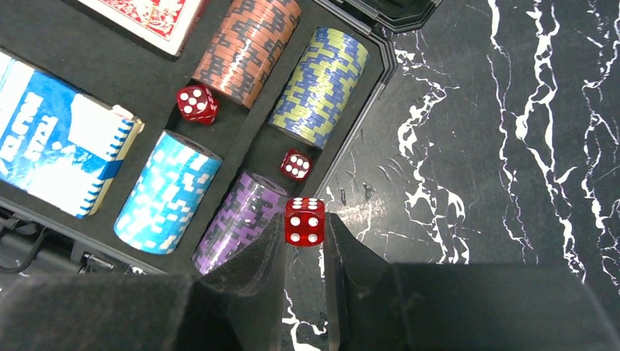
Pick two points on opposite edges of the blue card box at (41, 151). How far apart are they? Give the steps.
True size ≈ 6.5 cm
Edges: (23, 190), (72, 87)
Size in pixels = √((72 − 23)² + (190 − 87)²) = 114 px
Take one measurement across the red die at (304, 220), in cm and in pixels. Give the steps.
True size ≈ 2.2 cm
Edges: (304, 197), (304, 246)
Size in pixels = 246 − 197 = 49 px
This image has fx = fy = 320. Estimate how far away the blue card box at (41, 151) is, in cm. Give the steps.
Depth = focal length × true size ÷ size in pixels = 320 × 6.5 ÷ 114 = 18.2 cm
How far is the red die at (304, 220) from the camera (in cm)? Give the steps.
Depth = focal length × true size ÷ size in pixels = 320 × 2.2 ÷ 49 = 14.4 cm
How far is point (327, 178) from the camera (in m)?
0.208
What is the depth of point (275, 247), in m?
0.109
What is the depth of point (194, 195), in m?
0.191
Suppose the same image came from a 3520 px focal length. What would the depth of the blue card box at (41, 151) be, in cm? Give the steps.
Depth = focal length × true size ÷ size in pixels = 3520 × 6.5 ÷ 114 = 200.7 cm
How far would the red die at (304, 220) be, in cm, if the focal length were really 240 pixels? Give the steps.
Depth = focal length × true size ÷ size in pixels = 240 × 2.2 ÷ 49 = 10.8 cm
